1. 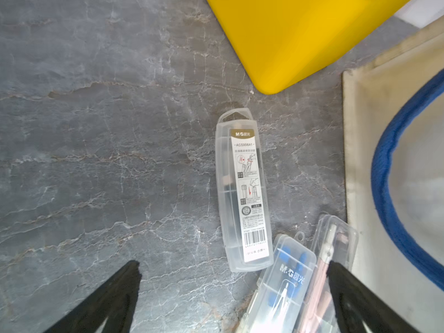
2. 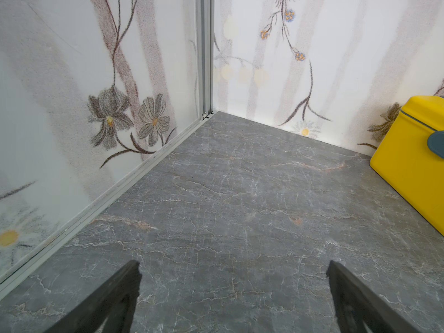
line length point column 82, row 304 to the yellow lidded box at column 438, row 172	45.5 centimetres
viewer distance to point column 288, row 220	29.0 centimetres
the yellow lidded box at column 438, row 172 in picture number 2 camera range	28.0 centimetres
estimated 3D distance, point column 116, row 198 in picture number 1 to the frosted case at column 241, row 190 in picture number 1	10.2 centimetres
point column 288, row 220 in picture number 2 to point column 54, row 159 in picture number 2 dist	36.1 centimetres
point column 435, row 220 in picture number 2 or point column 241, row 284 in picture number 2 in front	Point column 241, row 284 in picture number 2
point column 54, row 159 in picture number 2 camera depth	28.9 centimetres
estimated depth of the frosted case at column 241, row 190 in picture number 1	16.4 centimetres
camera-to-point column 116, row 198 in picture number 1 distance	15.6 centimetres
